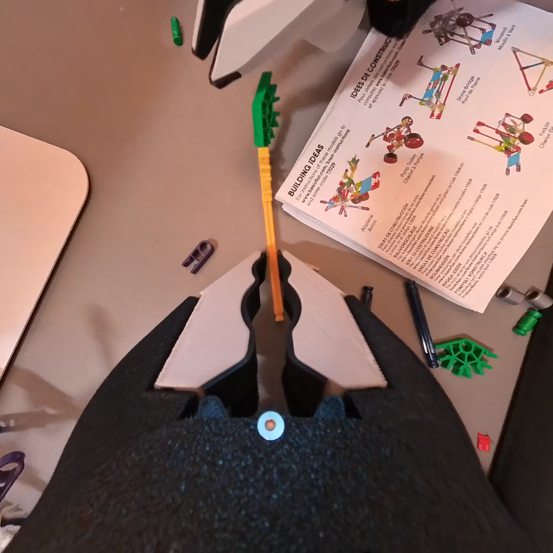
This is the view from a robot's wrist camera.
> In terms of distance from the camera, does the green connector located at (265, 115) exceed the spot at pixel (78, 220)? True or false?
False.
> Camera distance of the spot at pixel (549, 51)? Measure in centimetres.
14.7
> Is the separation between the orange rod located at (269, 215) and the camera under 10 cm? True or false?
False.
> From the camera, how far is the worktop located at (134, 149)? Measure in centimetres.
16.6
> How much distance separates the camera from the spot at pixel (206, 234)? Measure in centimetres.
16.0
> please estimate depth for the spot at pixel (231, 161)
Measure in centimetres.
16.4
